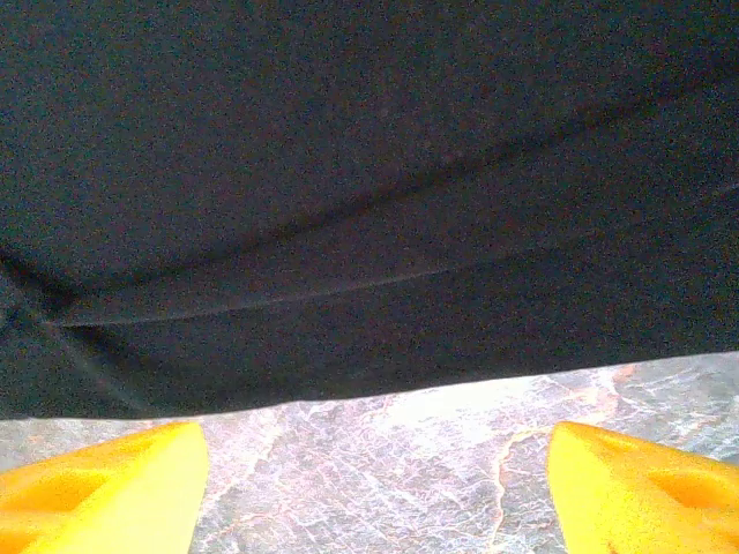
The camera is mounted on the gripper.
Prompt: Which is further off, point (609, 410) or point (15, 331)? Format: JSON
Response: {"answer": "point (15, 331)"}

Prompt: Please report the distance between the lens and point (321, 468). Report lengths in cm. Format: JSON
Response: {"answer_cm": 26}

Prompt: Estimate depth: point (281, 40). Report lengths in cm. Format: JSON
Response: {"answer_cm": 19}

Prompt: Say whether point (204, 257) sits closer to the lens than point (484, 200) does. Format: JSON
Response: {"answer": false}

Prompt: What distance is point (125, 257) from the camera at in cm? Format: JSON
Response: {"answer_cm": 27}

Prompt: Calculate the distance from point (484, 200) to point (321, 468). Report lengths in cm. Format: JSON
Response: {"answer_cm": 18}

